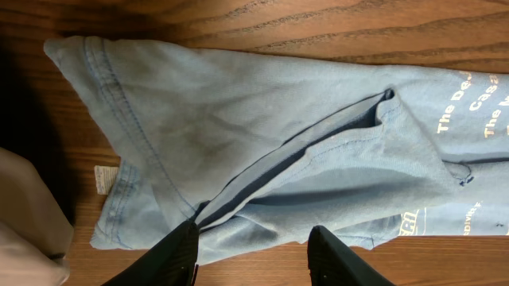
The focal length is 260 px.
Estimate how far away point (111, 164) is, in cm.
18.7
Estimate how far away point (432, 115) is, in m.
0.190
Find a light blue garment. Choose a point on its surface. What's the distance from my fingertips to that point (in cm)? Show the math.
Where the fingertips would meet: at (252, 235), depth ≈ 9.5 cm
Light blue garment: at (278, 145), depth ≈ 18.2 cm
Forward = object depth - fingertip depth = 18.2 - 9.5 = 8.7 cm
Right of the fingertips ≈ 1.7 cm
Down from the fingertips ≈ -3.2 cm
Straight-line distance = √(forward² + right² + down²) = √(8.7² + 1.7² + (-3.2)²) = 9.4 cm
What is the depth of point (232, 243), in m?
0.197
